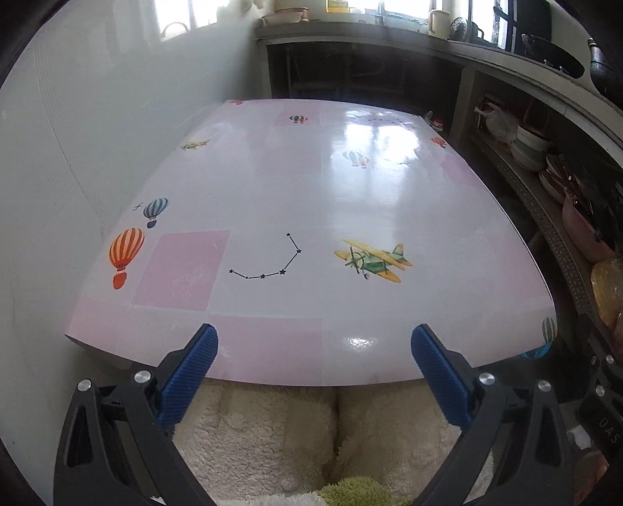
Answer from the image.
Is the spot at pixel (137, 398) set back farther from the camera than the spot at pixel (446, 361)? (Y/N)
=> N
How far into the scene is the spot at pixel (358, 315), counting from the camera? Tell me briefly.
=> That's 185 mm.
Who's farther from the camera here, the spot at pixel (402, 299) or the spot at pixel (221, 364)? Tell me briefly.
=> the spot at pixel (402, 299)
